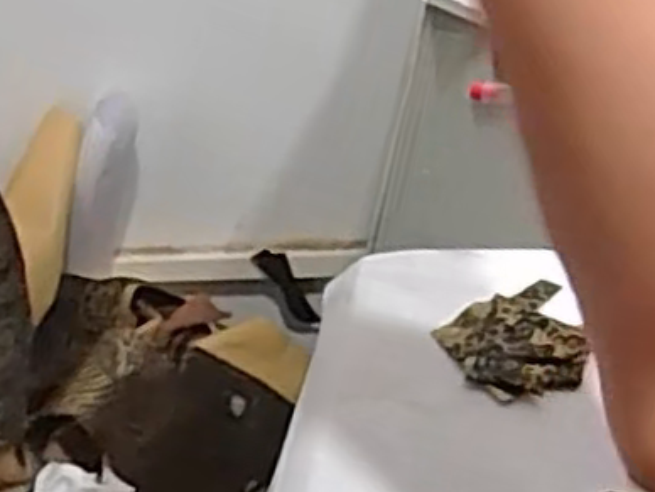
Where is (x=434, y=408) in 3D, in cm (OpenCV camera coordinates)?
(3.2, 4.8, 32.3)

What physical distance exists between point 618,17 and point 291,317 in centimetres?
85.1

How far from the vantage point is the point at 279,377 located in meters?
0.94

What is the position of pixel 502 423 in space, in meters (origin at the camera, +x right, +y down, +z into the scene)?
(0.051, 0.052, 0.317)

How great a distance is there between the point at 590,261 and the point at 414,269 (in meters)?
0.20

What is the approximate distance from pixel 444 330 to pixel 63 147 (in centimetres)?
61.0

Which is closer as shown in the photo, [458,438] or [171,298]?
[458,438]

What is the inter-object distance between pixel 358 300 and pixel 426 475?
8.1cm

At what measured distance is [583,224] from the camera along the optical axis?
17.5cm

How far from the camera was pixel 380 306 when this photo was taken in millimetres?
363

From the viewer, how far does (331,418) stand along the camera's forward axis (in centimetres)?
32.2

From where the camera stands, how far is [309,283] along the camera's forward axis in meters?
0.97

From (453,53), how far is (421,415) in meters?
0.26

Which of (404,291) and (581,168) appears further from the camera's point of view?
(404,291)

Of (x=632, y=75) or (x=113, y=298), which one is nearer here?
(x=632, y=75)

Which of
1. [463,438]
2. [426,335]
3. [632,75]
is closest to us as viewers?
[632,75]

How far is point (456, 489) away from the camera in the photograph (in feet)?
0.97

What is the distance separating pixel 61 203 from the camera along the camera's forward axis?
3.000 ft

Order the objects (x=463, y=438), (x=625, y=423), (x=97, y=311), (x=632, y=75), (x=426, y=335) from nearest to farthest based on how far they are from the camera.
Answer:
(x=632, y=75) → (x=625, y=423) → (x=463, y=438) → (x=426, y=335) → (x=97, y=311)

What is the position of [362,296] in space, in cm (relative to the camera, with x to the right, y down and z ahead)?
(1.2, 1.7, 36.9)

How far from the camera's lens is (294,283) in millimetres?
970

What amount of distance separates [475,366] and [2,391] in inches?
21.75

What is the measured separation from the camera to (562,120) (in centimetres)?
16.9
